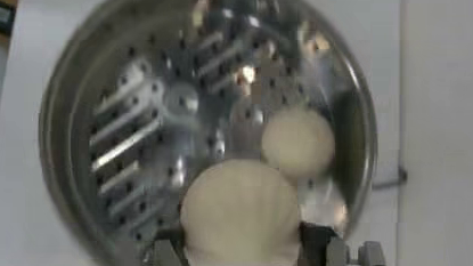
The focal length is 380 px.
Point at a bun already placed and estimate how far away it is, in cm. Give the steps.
Position in the image: (298, 140)
Opposite edges: (270, 120), (328, 165)
Size in the image = √((328 - 270)² + (165 - 120)²) = 73 px
Physical size ≈ 7.4 cm
Depth = focal length · physical size / size in the image = 380 · 7.4 / 73 = 38.5 cm
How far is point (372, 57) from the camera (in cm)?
60.0
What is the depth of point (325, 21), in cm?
35.5
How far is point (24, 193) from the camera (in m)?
0.50
